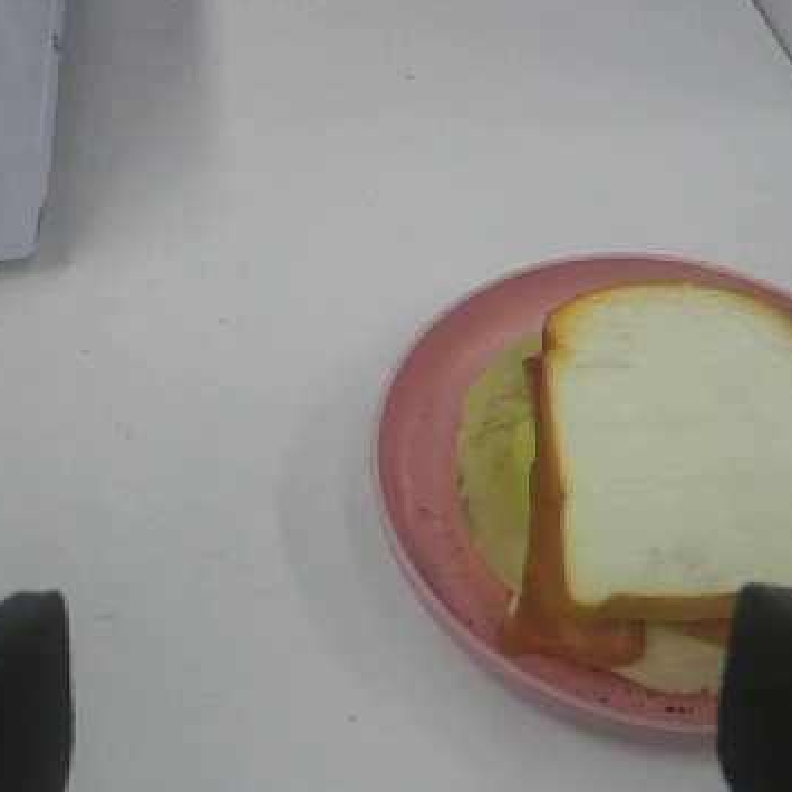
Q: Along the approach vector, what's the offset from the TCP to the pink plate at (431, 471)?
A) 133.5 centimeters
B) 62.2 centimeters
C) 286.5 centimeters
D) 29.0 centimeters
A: D) 29.0 centimeters
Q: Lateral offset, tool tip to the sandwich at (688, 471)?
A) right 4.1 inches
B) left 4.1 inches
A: A) right 4.1 inches
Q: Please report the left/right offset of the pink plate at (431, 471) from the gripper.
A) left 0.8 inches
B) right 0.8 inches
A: B) right 0.8 inches
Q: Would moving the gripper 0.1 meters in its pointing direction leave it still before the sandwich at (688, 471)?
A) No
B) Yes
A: B) Yes
